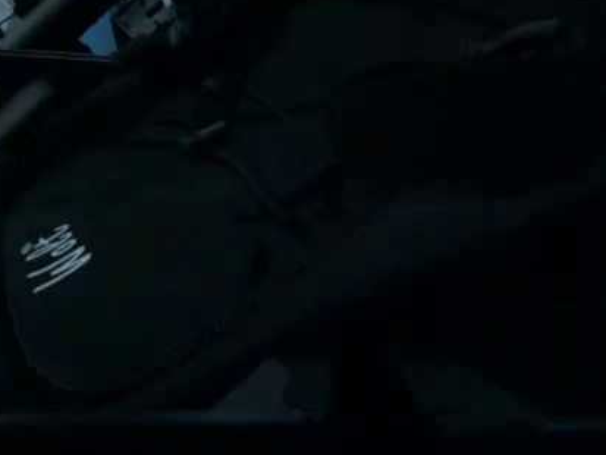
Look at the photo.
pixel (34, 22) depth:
0.67 m
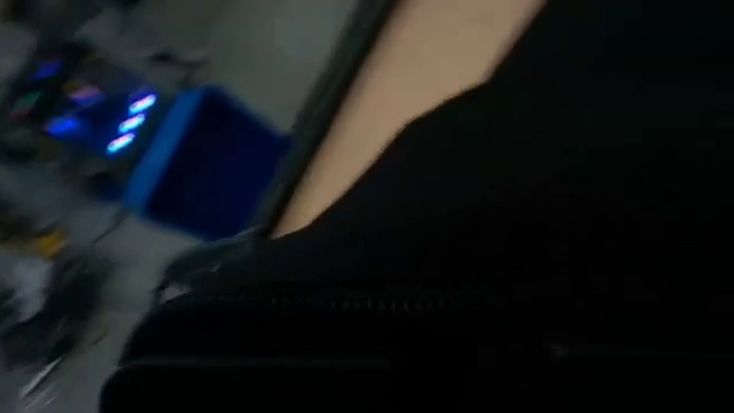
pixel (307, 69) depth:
1.72 m
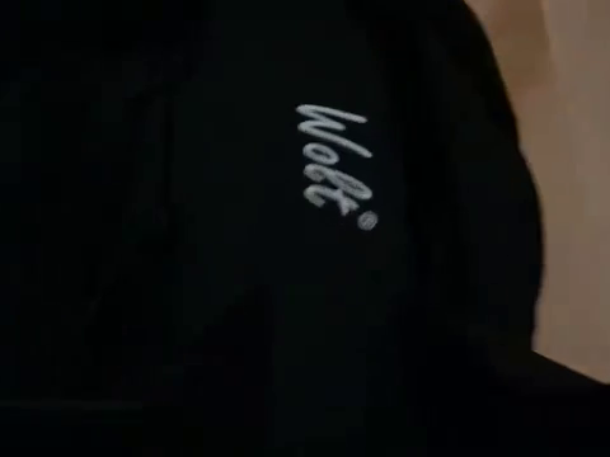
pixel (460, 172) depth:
0.18 m
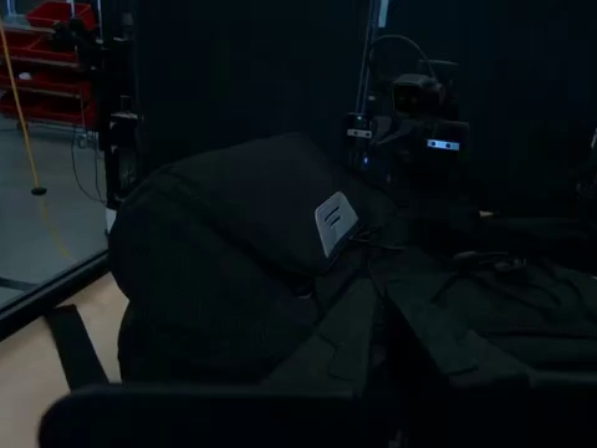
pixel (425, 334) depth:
0.07 m
